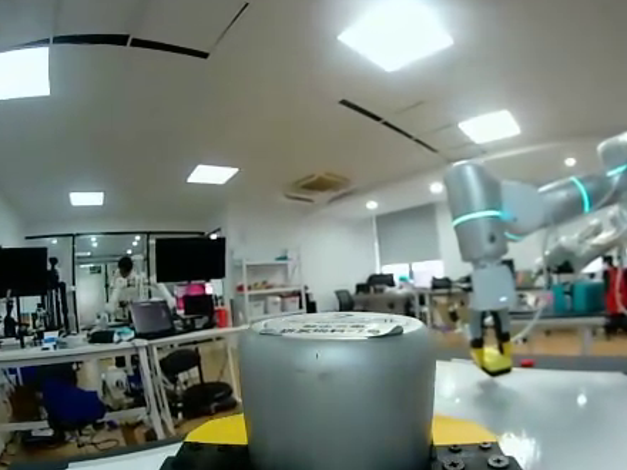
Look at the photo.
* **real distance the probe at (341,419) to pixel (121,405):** 3.11 m
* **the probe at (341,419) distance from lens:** 0.06 m
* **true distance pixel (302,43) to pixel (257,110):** 0.96 m
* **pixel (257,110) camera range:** 2.70 m
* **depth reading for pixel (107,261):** 4.77 m
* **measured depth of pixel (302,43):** 1.86 m
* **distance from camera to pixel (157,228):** 5.44 m
